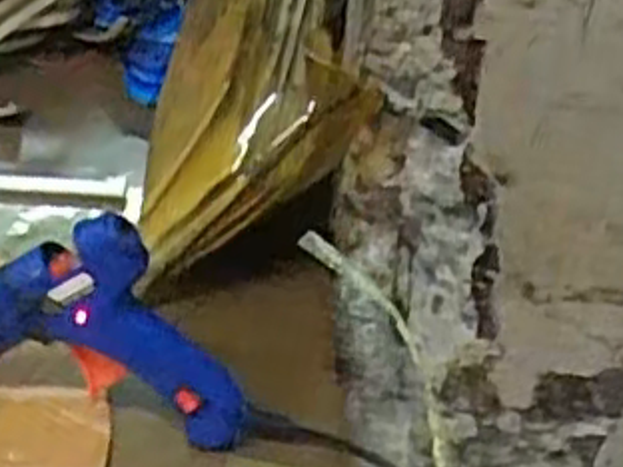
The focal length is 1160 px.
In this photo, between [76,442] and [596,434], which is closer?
[76,442]

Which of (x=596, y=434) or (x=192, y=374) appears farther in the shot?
(x=596, y=434)

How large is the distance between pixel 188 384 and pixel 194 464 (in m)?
0.035

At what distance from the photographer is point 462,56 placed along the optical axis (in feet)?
1.606

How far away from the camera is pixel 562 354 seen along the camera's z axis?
56.3 cm

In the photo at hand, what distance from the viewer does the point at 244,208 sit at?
0.542 metres

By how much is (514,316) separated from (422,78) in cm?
12.7

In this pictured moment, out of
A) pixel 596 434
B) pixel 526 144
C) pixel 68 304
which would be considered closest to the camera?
pixel 68 304

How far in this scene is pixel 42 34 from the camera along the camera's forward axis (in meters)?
0.792

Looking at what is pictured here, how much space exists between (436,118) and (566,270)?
0.316 ft

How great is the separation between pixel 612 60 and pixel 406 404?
0.227 metres

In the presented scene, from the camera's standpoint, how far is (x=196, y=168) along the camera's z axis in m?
0.622

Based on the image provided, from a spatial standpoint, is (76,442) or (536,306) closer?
(76,442)

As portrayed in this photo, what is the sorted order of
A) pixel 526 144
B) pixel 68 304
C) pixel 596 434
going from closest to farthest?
pixel 68 304 < pixel 526 144 < pixel 596 434

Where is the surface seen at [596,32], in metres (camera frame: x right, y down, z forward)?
(0.115, -0.081, 0.479)

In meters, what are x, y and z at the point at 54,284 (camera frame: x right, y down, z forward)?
(-0.102, 0.020, 0.453)

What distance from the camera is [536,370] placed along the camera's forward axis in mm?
569

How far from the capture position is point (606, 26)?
478mm

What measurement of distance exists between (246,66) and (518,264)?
167mm

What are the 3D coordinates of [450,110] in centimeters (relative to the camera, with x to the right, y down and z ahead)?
(5.9, -5.3, 50.3)

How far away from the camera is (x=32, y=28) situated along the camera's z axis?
790 millimetres

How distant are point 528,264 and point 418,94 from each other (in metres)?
0.096

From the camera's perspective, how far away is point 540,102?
19.39 inches
